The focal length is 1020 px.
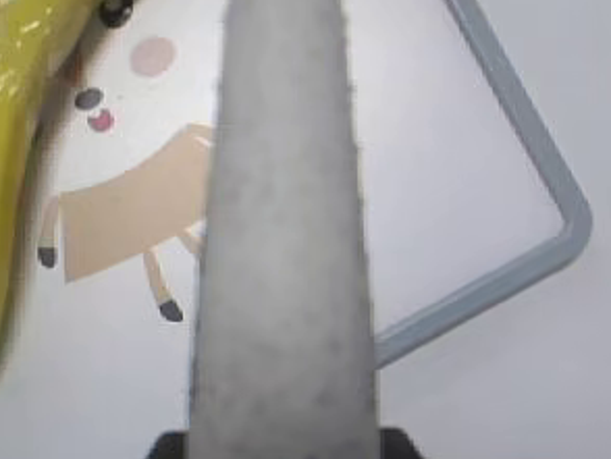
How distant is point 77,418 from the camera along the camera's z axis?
30.2cm

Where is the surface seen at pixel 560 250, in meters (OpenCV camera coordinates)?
(0.075, 0.006, 0.301)

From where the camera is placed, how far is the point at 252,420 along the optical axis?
0.088 meters

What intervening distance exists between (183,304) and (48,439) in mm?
57

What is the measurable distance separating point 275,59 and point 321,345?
3.3 cm

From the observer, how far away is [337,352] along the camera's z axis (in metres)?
0.091

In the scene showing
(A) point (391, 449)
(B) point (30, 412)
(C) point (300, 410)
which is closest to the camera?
(C) point (300, 410)

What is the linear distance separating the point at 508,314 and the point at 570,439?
0.041m

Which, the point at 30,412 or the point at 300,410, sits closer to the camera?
the point at 300,410

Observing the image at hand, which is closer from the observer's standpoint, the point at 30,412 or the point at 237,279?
the point at 237,279

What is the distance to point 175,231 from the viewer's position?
0.993 feet

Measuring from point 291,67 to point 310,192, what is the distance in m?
0.015

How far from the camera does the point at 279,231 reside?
0.096 m

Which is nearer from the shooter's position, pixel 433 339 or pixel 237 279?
pixel 237 279

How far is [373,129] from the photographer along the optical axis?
0.994 feet

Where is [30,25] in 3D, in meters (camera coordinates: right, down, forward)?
(-0.072, -0.053, 0.269)

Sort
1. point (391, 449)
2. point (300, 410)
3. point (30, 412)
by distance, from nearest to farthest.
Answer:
point (300, 410), point (391, 449), point (30, 412)

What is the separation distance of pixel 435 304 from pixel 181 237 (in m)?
0.078

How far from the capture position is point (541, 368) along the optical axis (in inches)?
11.90

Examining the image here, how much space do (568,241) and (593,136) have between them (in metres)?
0.032

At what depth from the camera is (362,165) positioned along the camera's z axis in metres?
0.303

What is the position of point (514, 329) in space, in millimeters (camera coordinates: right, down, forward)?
(62, 30, 303)

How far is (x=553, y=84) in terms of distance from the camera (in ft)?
0.999
